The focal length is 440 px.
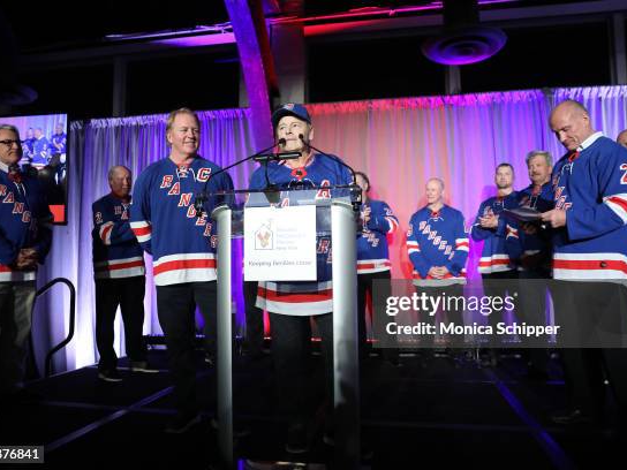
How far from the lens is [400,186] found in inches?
235

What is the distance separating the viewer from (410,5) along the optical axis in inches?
232

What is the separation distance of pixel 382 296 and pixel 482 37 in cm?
294

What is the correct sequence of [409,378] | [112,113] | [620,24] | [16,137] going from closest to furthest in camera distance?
[16,137]
[409,378]
[620,24]
[112,113]

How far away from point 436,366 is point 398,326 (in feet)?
3.87

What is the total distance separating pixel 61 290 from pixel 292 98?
434 cm

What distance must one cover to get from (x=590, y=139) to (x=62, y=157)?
562 cm

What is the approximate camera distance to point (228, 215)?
1823 mm

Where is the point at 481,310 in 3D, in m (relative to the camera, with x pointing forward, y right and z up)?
(5.22, 1.98, -0.89)

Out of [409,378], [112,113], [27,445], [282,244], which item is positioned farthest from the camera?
[112,113]

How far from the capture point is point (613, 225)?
2290mm

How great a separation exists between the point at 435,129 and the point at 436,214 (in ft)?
5.59

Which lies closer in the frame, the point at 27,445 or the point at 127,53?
the point at 27,445

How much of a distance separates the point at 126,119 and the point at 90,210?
147 cm

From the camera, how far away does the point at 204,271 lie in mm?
2593

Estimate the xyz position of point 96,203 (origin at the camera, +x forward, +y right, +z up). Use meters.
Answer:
(4.38, -2.17, 0.32)

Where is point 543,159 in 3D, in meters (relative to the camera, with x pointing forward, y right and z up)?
(4.06, 2.11, 0.69)

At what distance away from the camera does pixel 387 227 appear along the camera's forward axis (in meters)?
4.61

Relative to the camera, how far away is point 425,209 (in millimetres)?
4892

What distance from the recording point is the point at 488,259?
462 centimetres

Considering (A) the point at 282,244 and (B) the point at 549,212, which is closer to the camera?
(A) the point at 282,244

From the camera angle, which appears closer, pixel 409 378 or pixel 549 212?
pixel 549 212

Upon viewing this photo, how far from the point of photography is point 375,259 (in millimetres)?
4659
